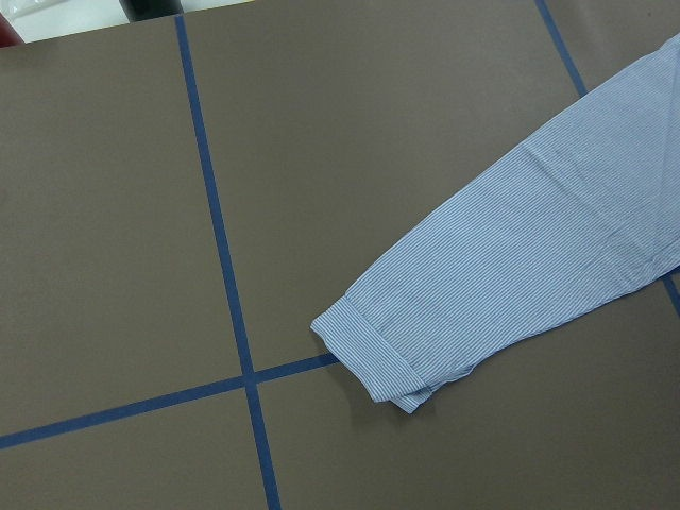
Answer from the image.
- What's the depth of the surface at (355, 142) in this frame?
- 49.9 centimeters
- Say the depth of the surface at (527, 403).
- 43.0 centimeters
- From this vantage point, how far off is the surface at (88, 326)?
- 43.7 centimeters
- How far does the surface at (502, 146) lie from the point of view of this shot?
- 50.4 centimeters
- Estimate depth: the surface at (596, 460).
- 41.8 centimeters
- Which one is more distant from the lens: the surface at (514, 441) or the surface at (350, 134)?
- the surface at (350, 134)
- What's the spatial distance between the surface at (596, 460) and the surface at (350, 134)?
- 37.2 centimeters
